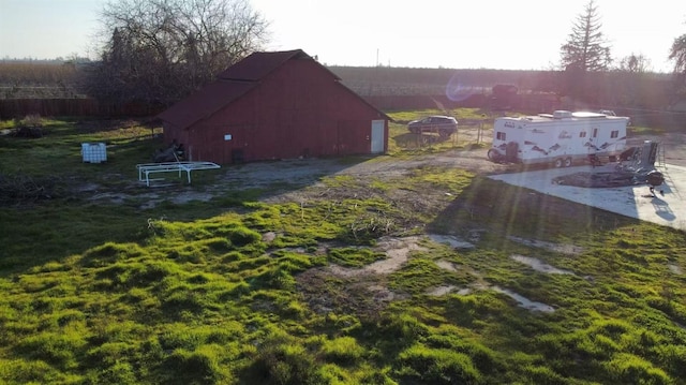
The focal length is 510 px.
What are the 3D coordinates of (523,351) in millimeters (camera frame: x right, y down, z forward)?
(2874, 2524, 8133)

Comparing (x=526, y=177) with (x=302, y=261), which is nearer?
(x=302, y=261)

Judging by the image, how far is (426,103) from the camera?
6100 cm

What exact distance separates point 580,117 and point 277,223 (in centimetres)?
1923

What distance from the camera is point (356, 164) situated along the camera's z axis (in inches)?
1033

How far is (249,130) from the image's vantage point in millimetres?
25781

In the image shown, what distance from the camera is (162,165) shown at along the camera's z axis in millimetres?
21484

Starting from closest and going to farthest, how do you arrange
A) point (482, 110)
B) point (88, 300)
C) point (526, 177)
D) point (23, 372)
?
point (23, 372) → point (88, 300) → point (526, 177) → point (482, 110)

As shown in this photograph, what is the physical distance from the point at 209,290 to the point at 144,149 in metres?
20.9

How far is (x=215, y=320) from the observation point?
29.0 feet

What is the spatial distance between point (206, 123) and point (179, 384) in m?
18.9

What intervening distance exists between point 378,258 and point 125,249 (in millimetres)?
5987

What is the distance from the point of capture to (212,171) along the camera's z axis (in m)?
23.2

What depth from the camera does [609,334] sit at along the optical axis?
28.7 feet

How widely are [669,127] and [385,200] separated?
41.2 meters

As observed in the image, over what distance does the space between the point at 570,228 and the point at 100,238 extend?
13359mm

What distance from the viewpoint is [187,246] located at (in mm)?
12547

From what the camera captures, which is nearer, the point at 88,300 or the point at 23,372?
the point at 23,372

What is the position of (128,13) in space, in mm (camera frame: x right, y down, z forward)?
(-17173, -14304, 40844)

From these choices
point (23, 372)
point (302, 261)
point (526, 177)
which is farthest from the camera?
point (526, 177)

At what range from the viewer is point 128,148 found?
28969 mm

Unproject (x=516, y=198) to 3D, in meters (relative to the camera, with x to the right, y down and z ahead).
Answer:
(6.55, 0.24, 19.34)
